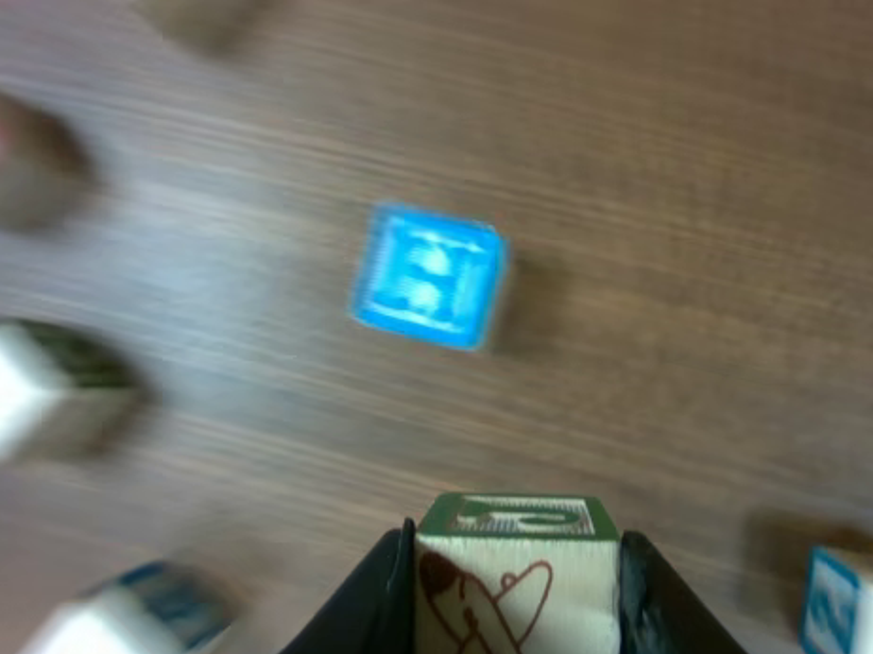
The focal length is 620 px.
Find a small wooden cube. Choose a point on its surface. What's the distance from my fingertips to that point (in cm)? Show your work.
Where the fingertips would meet: at (518, 561), depth ≈ 9.5 cm
Small wooden cube: at (27, 388), depth ≈ 15.5 cm
Forward = object depth - fingertip depth = 15.5 - 9.5 = 6.0 cm
Right of the fingertips ≈ -12.5 cm
Down from the fingertips ≈ -2.2 cm
Distance = √(forward² + right² + down²) = √(6.0² + (-12.5)² + (-2.2)²) = 14.0 cm
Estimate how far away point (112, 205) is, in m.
0.187
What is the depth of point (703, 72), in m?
0.180
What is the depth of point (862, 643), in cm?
14.2
